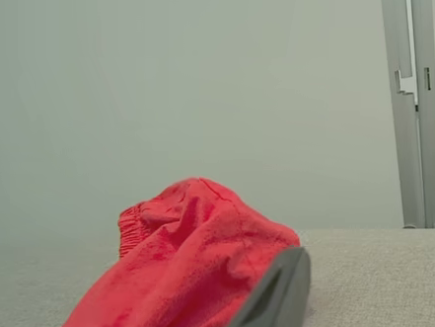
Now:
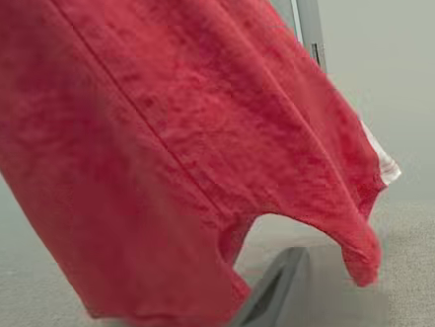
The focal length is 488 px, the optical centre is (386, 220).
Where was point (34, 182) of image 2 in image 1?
moved
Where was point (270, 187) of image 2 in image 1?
moved
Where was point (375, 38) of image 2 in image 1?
out of view
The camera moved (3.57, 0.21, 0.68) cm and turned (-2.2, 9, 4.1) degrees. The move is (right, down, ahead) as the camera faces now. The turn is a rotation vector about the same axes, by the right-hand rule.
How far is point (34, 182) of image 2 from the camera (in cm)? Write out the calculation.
In image 1: it moved, so can't triangulate
Estimated depth ≈ 25.1 cm
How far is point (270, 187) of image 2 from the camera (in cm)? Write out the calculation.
In image 1: it moved, so can't triangulate
Estimated depth ≈ 26.4 cm
